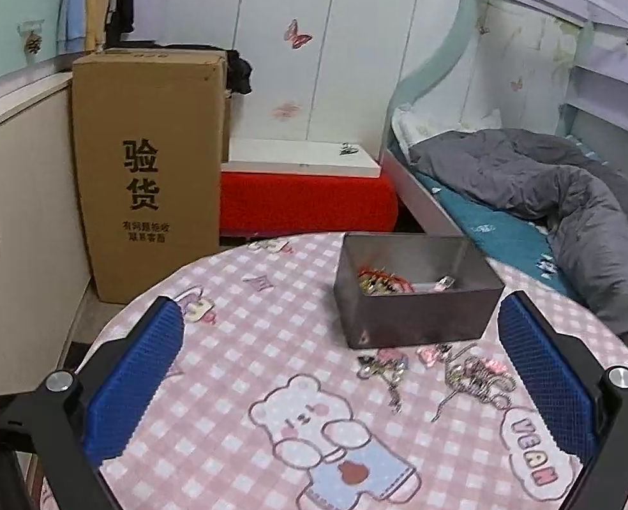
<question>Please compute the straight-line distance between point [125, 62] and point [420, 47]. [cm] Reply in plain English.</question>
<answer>The 3D distance between point [125, 62] and point [420, 47] comes to 135.5 centimetres.</answer>
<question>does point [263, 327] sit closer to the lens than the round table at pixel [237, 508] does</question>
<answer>no</answer>
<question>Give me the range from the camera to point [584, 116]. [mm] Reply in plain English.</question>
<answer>The depth of point [584, 116] is 1815 millimetres.</answer>
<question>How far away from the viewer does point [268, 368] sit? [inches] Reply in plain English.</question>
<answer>Point [268, 368] is at a depth of 12.6 inches.</answer>
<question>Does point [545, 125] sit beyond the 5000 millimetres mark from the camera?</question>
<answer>no</answer>
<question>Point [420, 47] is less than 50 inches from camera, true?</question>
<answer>no</answer>
